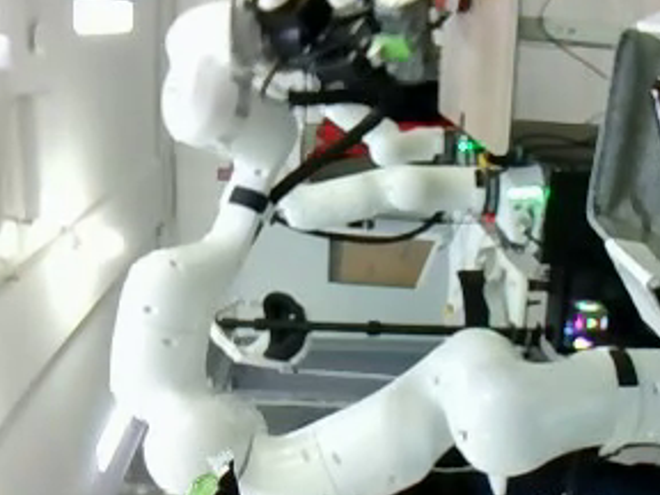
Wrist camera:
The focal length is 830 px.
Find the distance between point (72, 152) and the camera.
3.90 m
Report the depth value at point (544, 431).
0.79 m
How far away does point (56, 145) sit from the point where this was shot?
3.73 m
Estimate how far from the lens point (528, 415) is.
0.78 m
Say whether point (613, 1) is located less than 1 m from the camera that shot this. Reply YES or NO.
NO
